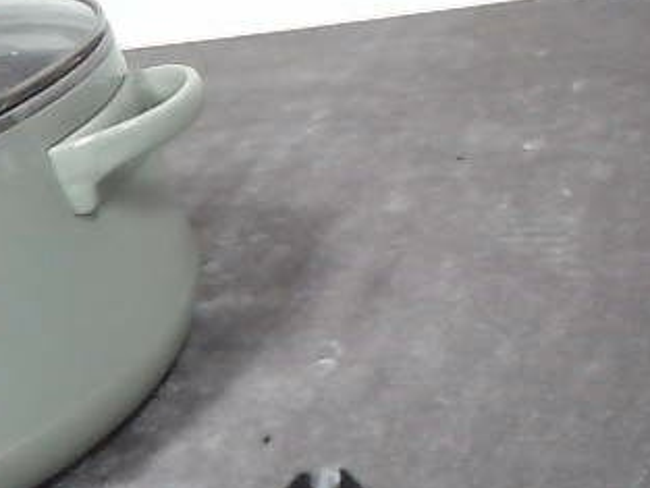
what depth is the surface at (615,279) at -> 389 millimeters from the camera.
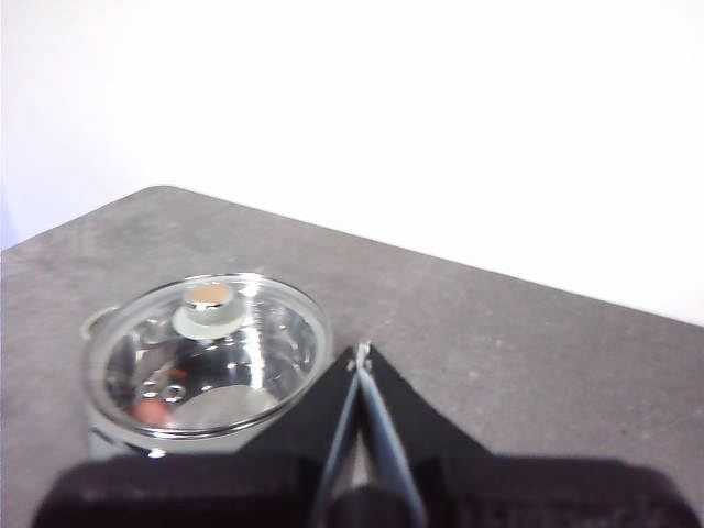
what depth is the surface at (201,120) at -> 1001 millimeters from the camera.
